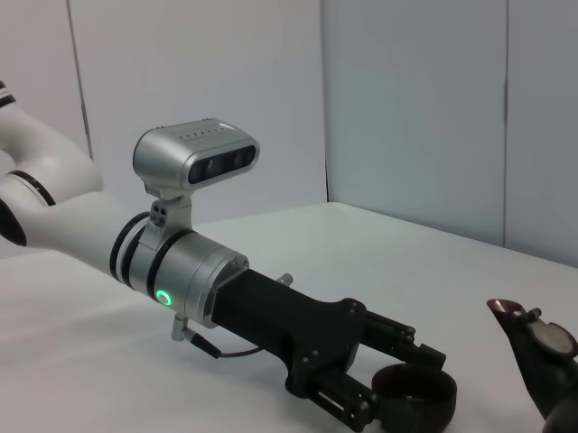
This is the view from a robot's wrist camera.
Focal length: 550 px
Say how much deeper the spot at pixel [62, 377] sits than the spot at pixel [151, 170]. I need it in centimetres.
Answer:
Roughly 8.1 cm.
Find the depth of the spot at pixel [167, 53]. I need it in centimetres.
Answer:
That's 81.3 cm.
Does the spot at pixel [303, 330] fall at a range of less than 15 cm from the camera? (Y/N)
Answer:
N.
Quick one: the spot at pixel [478, 352] nearer the lens than the spot at pixel [324, 72]? (Y/N)
Answer:
Y.
Between the spot at pixel [151, 170] and the spot at pixel [236, 210], what's the distance? I need it in centimetres.
Answer:
Somewhere around 57.3 cm.
What's the camera depth reading for the spot at pixel [236, 210]? I need it in centimetres.
Answer:
Estimated at 91.9 cm.
